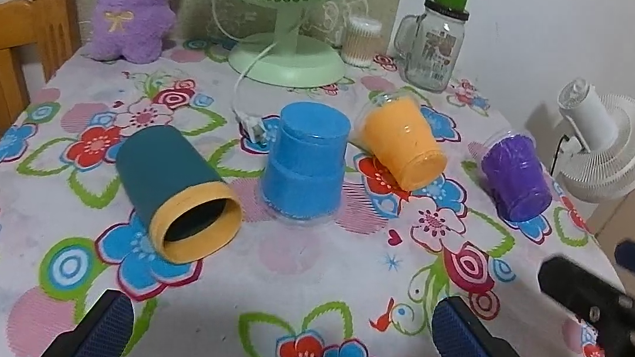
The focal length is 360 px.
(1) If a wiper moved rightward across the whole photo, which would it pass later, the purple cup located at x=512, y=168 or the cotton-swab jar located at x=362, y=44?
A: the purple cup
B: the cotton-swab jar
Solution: A: the purple cup
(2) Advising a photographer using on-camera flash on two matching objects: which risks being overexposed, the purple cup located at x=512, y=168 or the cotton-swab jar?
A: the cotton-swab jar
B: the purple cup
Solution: B: the purple cup
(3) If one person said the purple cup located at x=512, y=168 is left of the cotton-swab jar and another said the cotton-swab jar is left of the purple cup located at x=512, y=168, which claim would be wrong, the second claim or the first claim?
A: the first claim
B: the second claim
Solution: A: the first claim
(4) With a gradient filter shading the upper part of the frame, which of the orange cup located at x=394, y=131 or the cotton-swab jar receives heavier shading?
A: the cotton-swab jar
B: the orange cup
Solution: A: the cotton-swab jar
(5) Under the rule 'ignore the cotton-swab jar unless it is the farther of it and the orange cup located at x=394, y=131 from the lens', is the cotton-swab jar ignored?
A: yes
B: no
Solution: B: no
